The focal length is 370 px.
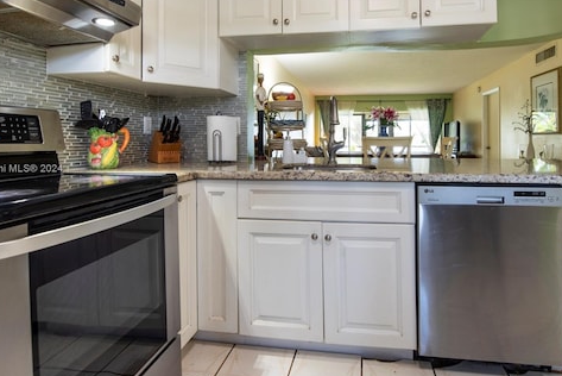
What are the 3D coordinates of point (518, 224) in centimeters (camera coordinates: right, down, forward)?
(92, 14, 141)

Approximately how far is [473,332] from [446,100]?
9277mm

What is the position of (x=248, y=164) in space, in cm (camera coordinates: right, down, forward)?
(-18, -13, 206)

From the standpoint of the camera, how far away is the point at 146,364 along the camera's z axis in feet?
4.18

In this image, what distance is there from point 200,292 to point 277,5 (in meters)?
1.52

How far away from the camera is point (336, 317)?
1618 mm

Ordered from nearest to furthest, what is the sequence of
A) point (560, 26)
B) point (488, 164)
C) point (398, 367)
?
point (398, 367) < point (488, 164) < point (560, 26)

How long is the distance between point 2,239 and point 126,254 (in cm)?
44

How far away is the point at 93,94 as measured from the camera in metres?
1.86

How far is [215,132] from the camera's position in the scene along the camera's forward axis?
6.77 feet

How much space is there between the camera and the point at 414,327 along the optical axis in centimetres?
156

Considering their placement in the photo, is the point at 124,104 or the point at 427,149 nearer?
the point at 124,104

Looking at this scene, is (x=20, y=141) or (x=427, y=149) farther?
(x=427, y=149)

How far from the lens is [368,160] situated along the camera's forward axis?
2.55 m

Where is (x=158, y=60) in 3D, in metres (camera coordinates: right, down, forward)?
(-0.61, -0.63, 1.81)

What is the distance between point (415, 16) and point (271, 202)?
1215 millimetres

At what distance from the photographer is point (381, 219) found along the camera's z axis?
5.02 feet

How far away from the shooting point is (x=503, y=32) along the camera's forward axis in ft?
8.21

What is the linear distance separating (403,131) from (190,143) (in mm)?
8819

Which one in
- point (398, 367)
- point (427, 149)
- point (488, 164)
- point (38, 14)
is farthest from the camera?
point (427, 149)

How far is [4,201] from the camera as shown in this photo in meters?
0.80

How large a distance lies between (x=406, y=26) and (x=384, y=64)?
4087 mm

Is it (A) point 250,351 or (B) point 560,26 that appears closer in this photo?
(A) point 250,351
